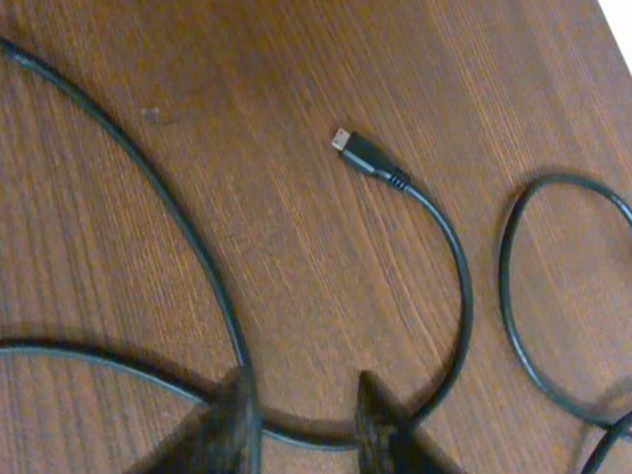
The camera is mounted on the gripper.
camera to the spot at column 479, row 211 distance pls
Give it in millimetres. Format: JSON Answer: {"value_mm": 254}
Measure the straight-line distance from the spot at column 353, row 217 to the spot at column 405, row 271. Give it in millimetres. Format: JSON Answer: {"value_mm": 40}
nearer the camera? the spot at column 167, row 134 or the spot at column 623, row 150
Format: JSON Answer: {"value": "spot at column 167, row 134"}
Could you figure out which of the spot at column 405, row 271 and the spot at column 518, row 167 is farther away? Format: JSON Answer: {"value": "spot at column 518, row 167"}
